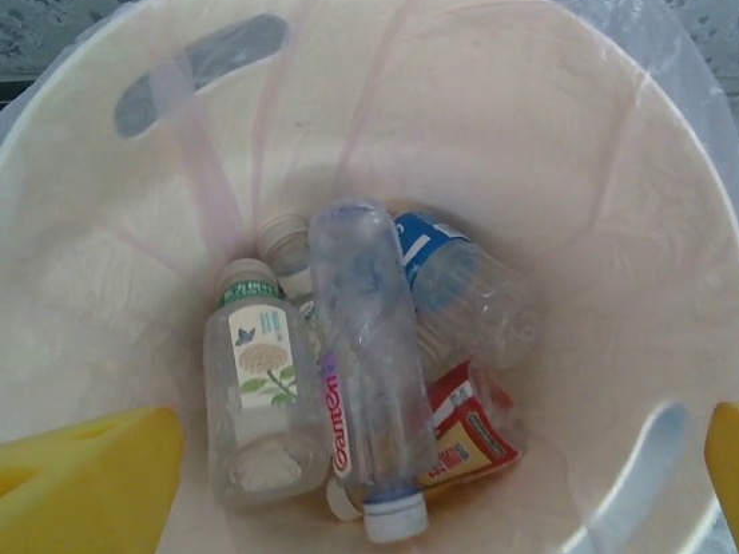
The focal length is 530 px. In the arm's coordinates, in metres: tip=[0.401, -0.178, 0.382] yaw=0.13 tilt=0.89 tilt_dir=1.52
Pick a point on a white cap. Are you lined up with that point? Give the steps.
White cap: pixel (393, 521)
Spot straight below the gripper: (361, 461)
Gap right in the picture ≈ 0.018 m
Gap up in the picture ≈ -0.028 m
Picture right, in the arm's axes = (cos(yaw), sin(yaw)) = (cos(0.13), sin(0.13)) = (0.992, 0.130)
Picture up, in the arm's axes = (-sin(yaw), cos(yaw)) = (-0.130, 0.992)
Move = gap right · picture right + gap up · picture up = 0.018 · (0.992, 0.130) + (-0.028) · (-0.130, 0.992) = (0.021, -0.025) m
Target = tip + move = (0.401, -0.178) + (0.021, -0.025) = (0.422, -0.203) m
Length of the move = √(0.021² + (-0.025)²) = 0.033 m
Lined up (within 0.02 m)? 0.033 ≥ 0.02, so no
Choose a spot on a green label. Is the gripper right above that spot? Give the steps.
Green label: pixel (238, 291)
Spot straight below the gripper: (361, 461)
Gap right in the picture ≈ -0.080 m
Gap up in the picture ≈ 0.102 m
Picture right, in the arm's axes = (cos(yaw), sin(yaw)) = (cos(0.13), sin(0.13)) = (0.992, 0.130)
Picture up, in the arm's axes = (-sin(yaw), cos(yaw)) = (-0.130, 0.992)
Move = gap right · picture right + gap up · picture up = -0.080 · (0.992, 0.130) + 0.102 · (-0.130, 0.992) = (-0.093, 0.091) m
Target = tip + move = (0.401, -0.178) + (-0.093, 0.091) = (0.308, -0.087) m
Length of the move = √((-0.093)² + 0.091²) = 0.130 m
Lined up (within 0.02 m)? 0.130 ≥ 0.02, so no
